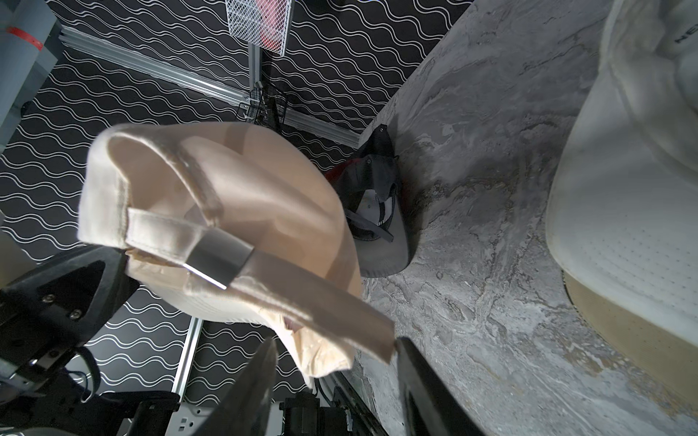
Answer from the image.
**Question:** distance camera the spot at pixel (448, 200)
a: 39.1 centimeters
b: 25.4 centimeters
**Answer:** a: 39.1 centimeters

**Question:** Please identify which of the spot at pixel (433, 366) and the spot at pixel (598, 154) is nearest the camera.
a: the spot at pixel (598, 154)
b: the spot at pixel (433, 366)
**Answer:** a: the spot at pixel (598, 154)

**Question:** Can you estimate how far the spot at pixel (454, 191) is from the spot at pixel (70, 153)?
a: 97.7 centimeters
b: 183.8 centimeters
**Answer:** a: 97.7 centimeters

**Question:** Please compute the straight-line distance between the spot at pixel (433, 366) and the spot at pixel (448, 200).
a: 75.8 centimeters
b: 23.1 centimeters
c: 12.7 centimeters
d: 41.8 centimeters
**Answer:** b: 23.1 centimeters

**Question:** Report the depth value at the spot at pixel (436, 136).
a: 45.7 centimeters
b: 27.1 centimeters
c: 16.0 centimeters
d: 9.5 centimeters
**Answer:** a: 45.7 centimeters

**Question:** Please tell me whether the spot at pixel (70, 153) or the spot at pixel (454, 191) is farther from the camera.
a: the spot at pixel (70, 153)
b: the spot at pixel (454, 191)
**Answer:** a: the spot at pixel (70, 153)

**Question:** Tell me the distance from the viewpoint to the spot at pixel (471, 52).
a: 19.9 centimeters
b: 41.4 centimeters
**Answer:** b: 41.4 centimeters

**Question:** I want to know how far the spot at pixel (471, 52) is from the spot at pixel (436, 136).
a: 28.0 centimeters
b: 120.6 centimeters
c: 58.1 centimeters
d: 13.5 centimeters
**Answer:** d: 13.5 centimeters

